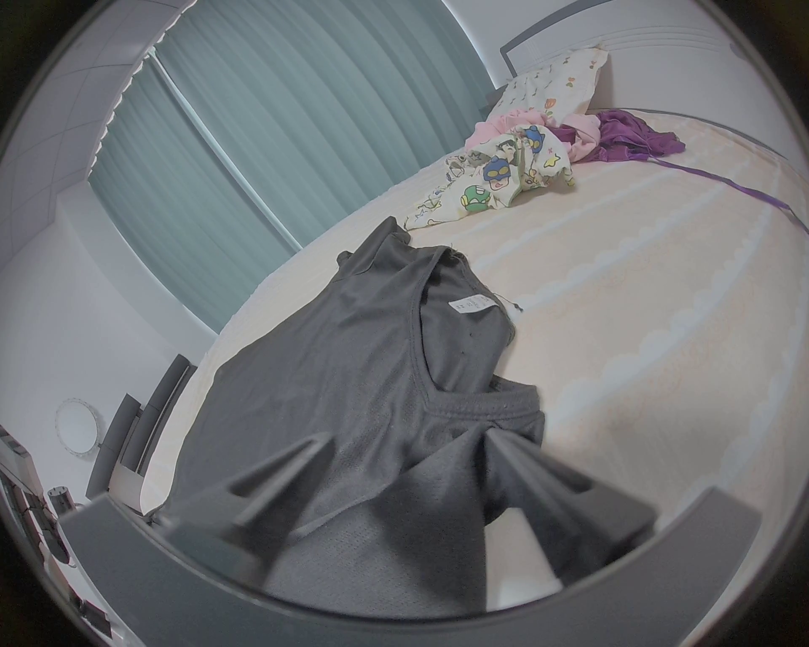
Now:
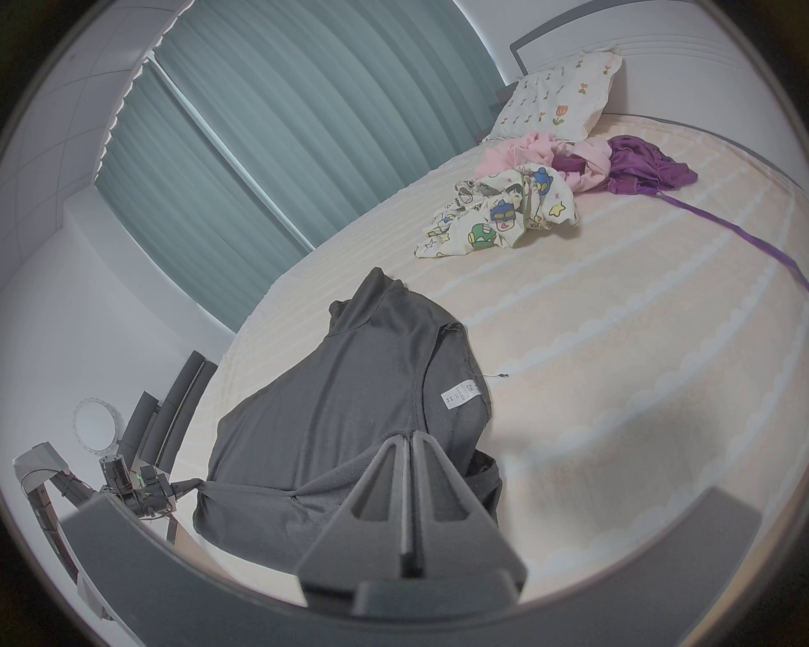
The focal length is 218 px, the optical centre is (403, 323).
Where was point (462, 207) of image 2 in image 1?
[453, 181]
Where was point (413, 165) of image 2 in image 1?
[404, 168]
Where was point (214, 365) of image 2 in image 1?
[196, 367]
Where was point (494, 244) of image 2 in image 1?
[489, 206]
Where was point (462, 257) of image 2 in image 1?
[455, 222]
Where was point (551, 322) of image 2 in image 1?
[561, 256]
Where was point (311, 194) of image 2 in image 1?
[301, 193]
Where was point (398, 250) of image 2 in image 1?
hidden
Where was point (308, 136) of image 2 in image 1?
[301, 135]
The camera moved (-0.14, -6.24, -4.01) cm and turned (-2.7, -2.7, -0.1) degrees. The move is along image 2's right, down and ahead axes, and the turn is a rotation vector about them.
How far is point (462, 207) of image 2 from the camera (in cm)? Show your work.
In image 1: (453, 181)
Lens distortion: too large to triangulate
Estimated depth ≈ 40.6 cm
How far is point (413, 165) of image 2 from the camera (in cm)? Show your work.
In image 1: (404, 168)
Lens distortion: too large to triangulate
Estimated depth ≈ 126.8 cm
